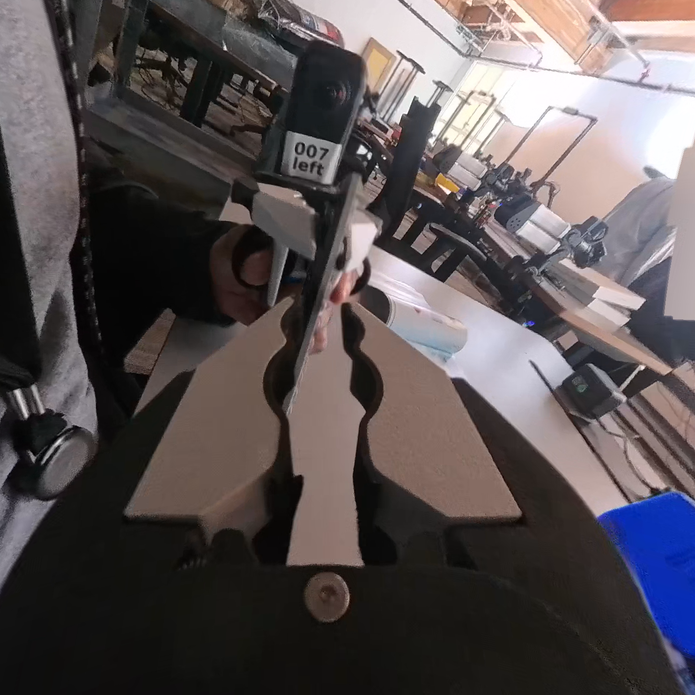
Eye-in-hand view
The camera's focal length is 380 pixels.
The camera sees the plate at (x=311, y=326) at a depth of 0.15 m.
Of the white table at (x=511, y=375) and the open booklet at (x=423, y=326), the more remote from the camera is the white table.
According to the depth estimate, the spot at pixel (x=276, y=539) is 0.21 m from the camera.
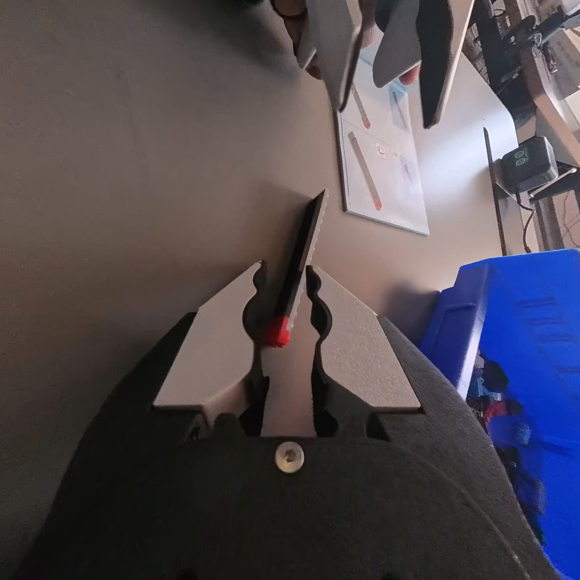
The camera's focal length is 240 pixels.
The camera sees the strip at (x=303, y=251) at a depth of 0.17 m.
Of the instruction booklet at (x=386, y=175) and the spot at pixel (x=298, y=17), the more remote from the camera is the instruction booklet at (x=386, y=175).
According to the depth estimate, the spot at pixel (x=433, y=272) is 0.27 m from the camera.
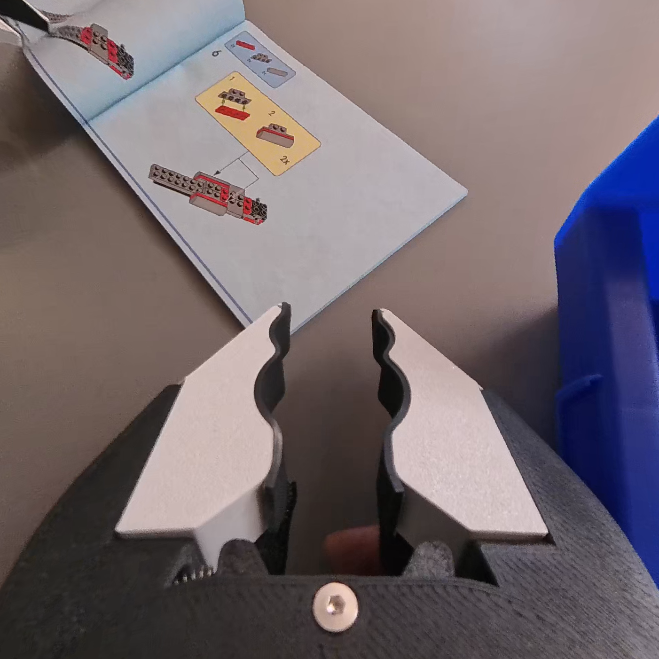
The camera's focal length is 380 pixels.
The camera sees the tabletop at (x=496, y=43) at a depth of 0.23 m.
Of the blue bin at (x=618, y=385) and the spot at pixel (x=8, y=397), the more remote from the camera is the spot at pixel (x=8, y=397).
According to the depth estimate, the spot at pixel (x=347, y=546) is 0.14 m from the camera.
